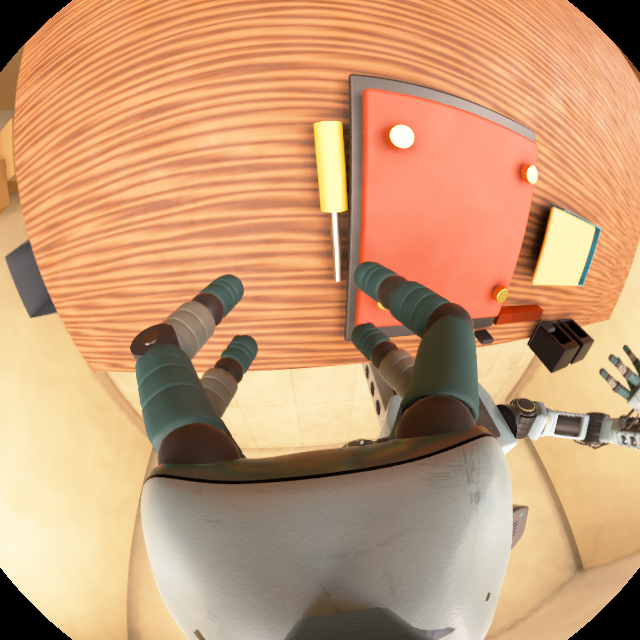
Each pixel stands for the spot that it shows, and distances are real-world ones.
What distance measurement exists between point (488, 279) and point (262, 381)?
5.139 feet

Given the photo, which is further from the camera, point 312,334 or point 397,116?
point 312,334

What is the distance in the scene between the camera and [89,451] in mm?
1083

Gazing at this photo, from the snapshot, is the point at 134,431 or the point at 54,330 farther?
the point at 134,431

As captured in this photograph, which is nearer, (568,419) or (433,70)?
(433,70)

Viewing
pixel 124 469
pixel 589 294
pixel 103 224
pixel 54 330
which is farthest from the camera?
pixel 124 469

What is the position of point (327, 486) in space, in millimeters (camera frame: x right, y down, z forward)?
(1, 23, 29)

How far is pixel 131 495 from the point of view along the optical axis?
1.369 metres

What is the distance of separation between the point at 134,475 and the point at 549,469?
427.6 cm

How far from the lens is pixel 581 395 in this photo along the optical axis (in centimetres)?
123.8

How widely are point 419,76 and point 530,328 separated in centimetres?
50.1

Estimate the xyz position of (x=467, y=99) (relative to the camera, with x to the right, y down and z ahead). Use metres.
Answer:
(0.170, -0.254, 0.160)

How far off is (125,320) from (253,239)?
243mm

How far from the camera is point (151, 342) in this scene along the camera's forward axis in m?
0.065

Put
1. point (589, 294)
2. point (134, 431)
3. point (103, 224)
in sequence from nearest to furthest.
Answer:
1. point (103, 224)
2. point (589, 294)
3. point (134, 431)

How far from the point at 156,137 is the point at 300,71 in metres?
0.162

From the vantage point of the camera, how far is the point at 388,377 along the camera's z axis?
0.362 ft

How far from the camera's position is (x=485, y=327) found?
364mm

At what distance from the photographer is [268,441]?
2.154 metres

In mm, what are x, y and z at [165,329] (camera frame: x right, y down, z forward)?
(-52, 3, 71)

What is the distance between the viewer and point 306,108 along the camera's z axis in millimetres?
174

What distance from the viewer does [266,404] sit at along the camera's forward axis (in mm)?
1784

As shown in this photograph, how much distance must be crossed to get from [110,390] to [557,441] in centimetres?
431.6
